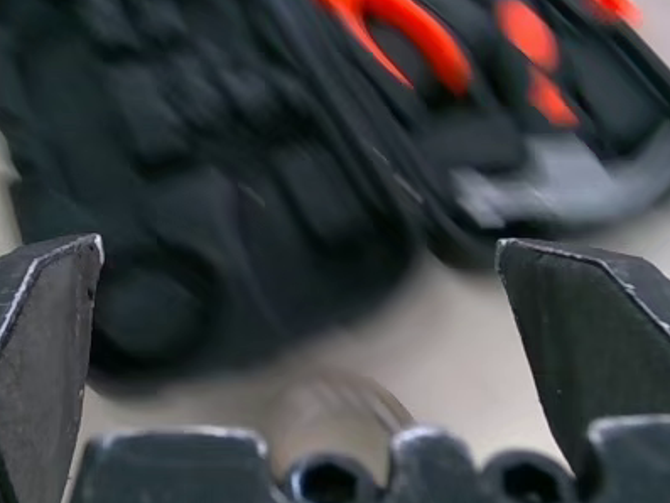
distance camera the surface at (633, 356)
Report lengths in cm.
Depth: 7.5 centimetres.
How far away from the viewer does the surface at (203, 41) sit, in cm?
Around 32.3 centimetres.
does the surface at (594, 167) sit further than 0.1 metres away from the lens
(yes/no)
Yes.
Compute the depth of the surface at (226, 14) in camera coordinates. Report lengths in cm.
I'd estimate 33.2 centimetres.
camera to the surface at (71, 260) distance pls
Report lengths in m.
About 0.086 metres from the camera.
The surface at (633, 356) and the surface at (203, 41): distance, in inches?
The distance is about 11.4 inches.
